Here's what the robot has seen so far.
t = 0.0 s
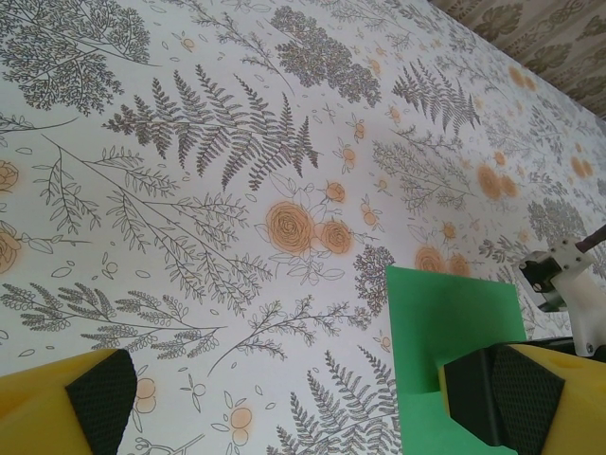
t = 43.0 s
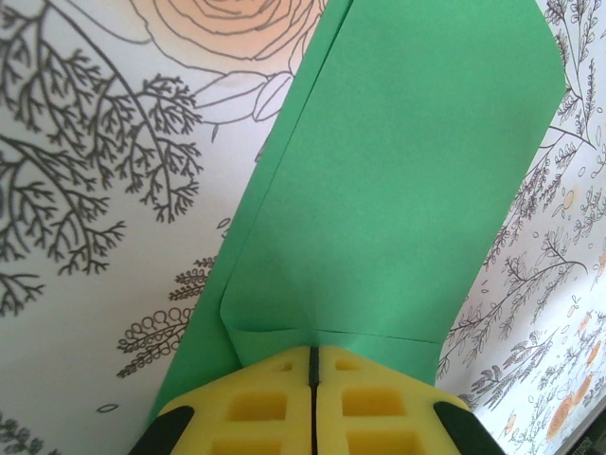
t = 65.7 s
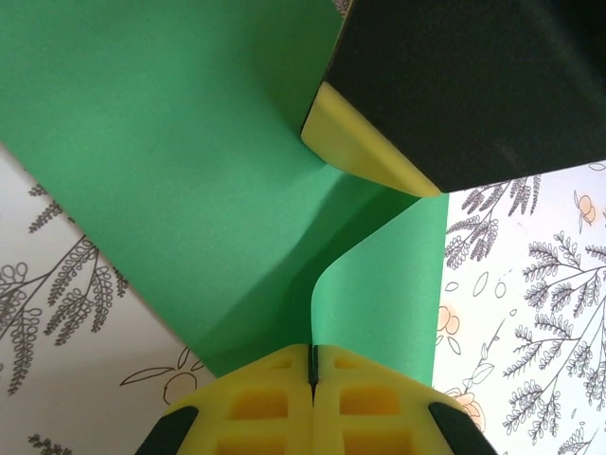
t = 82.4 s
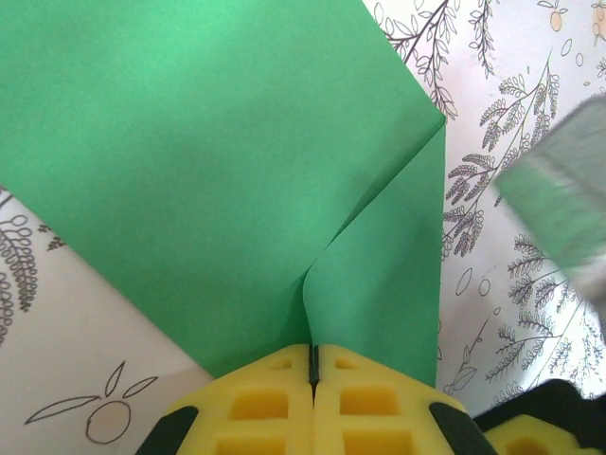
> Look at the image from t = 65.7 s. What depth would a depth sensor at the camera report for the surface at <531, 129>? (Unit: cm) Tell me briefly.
About 6.4 cm from the camera.
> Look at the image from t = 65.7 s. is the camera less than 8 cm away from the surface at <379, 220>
No
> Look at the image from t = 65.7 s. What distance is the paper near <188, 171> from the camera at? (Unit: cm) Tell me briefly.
About 9.4 cm.
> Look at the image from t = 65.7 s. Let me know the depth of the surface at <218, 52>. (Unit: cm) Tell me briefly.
I'd say 9.9 cm.
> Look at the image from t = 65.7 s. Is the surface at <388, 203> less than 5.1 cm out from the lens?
No
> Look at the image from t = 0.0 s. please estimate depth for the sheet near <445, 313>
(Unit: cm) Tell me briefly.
The depth is 33.2 cm.
